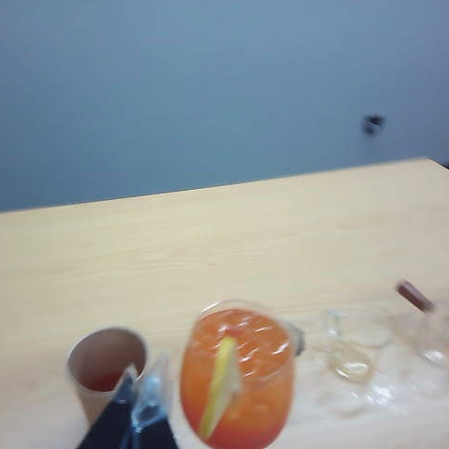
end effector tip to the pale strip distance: 159 mm
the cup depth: 421 mm
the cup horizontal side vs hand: Left
